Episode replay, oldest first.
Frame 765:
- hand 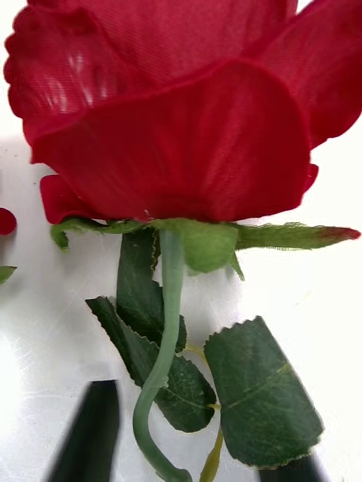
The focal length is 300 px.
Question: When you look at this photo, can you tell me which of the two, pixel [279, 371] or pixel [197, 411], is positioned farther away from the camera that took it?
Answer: pixel [197, 411]

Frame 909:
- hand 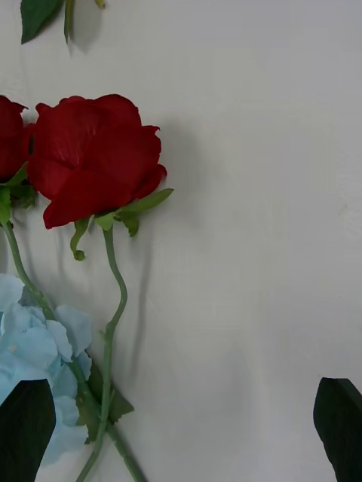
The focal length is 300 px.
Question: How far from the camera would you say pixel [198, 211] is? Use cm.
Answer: 20.0

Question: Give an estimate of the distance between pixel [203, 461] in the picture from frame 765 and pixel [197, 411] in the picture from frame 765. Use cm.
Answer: 3.6

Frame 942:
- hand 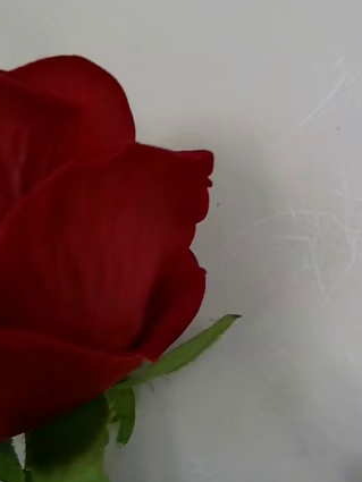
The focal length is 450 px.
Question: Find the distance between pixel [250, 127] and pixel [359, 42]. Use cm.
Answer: 3.8

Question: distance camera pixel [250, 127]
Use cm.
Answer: 12.6

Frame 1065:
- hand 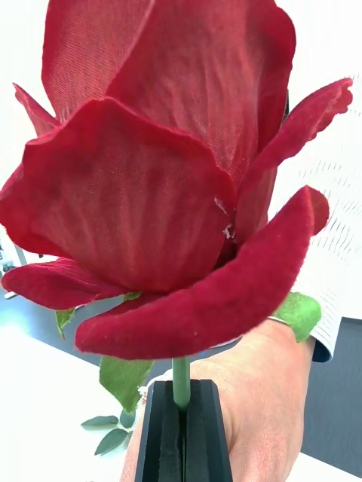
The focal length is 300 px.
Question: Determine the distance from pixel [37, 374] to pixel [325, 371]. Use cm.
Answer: 136.6

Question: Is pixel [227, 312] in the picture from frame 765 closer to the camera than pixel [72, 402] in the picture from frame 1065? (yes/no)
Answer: Yes.

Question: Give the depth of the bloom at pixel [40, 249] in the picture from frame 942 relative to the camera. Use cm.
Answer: 6.6

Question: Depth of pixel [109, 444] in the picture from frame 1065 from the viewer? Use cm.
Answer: 47.1

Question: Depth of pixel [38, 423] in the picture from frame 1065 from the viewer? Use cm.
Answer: 54.9

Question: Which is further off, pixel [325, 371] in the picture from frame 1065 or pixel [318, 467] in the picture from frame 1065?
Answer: pixel [325, 371] in the picture from frame 1065

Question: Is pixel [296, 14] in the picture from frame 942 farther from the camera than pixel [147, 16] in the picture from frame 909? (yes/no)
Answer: No.

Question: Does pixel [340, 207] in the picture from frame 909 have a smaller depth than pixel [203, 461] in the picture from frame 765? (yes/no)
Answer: No.

